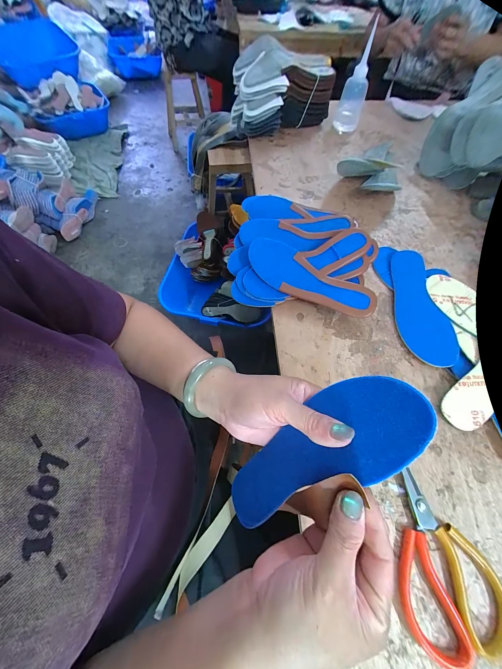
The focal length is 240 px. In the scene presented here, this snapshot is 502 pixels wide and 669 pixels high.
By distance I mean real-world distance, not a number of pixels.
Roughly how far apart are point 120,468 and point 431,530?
0.332 meters

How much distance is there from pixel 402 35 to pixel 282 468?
1112mm

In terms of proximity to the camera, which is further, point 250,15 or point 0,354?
point 250,15

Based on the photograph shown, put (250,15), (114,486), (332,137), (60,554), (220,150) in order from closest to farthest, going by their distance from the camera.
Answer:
(60,554)
(114,486)
(332,137)
(220,150)
(250,15)

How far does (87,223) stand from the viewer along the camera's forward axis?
4.703ft

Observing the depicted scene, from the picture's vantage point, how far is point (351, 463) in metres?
0.176

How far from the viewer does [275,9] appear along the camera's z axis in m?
1.292

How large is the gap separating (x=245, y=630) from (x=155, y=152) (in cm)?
253.7

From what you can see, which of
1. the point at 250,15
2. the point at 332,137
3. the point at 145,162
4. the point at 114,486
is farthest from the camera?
the point at 145,162

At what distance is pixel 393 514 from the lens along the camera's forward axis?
0.917 feet

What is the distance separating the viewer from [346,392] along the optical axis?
0.193m

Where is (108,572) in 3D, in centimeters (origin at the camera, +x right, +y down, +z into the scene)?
(-9.1, 15.2, 15.3)

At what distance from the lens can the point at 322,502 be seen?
7.53 inches

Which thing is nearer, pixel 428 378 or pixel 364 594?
pixel 364 594

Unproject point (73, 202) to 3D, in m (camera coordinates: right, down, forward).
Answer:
(-1.043, -0.778, 1.408)

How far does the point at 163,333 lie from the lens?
1.004ft

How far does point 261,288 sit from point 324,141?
52.1 centimetres

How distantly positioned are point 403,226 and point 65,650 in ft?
2.221

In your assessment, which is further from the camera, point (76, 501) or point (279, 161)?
point (279, 161)

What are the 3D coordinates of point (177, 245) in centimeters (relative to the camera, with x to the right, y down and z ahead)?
(-34.7, -42.4, 113.7)

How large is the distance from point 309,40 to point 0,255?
1.682m

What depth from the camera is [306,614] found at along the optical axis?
14.5 centimetres

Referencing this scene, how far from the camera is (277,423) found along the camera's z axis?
0.665 ft
